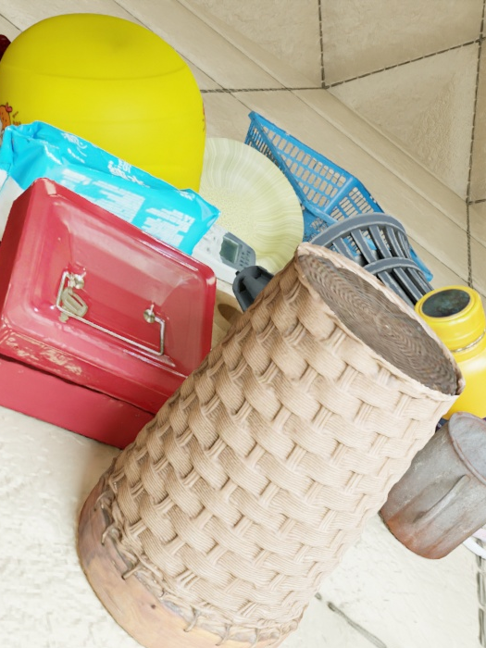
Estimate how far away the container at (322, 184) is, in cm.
135.6
